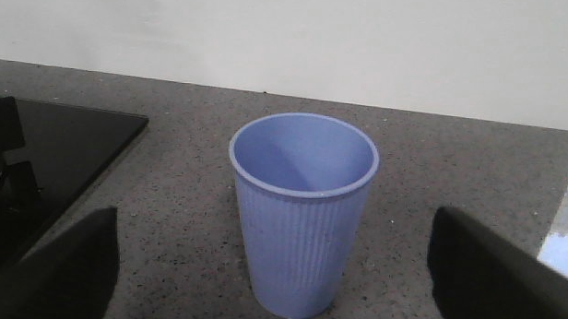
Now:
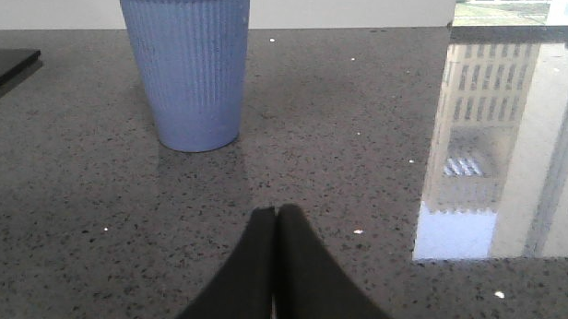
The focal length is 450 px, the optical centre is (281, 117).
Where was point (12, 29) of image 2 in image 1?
[125, 76]
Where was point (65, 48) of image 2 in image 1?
[171, 113]
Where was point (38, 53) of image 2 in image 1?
[146, 121]
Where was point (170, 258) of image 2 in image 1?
out of view
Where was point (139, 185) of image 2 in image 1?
out of view
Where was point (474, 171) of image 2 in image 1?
out of view
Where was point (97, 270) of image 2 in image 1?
out of view
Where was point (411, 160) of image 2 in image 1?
out of view
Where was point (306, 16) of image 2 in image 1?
[419, 100]
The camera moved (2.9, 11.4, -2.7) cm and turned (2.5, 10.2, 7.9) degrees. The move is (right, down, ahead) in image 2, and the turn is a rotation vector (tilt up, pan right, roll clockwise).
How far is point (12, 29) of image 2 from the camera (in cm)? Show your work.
Same point in image 1: (125, 76)
Lens distortion: small
With the camera's turn undone = (125, 76) rotated by (-2.5, -10.2, -7.9) degrees = (26, 123)
Parallax in y = 123 − 29 = 94 px
Pixels from centre = 123 − 117 = 6 px
Depth = (focal length × move down − pixels from centre × move ahead) ÷ parallax = (450 × 11.4 − 6 × (-2.7)) ÷ 94 = (5130 − (-16.2)) ÷ 94 = 5146.2 ÷ 94 = 54.7 cm
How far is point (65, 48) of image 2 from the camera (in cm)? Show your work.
Same point in image 1: (171, 113)
Lens distortion: small
With the camera's turn undone = (171, 113) rotated by (-2.5, -10.2, -7.9) degrees = (83, 155)
Parallax in y = 155 − 48 = 107 px
Pixels from centre = 155 − 117 = 38 px
Depth = (focal length × move down − pixels from centre × move ahead) ÷ parallax = (450 × 11.4 − 38 × (-2.7)) ÷ 107 = (5130 − (-102.6)) ÷ 107 = 5232.6 ÷ 107 = 48.9 cm
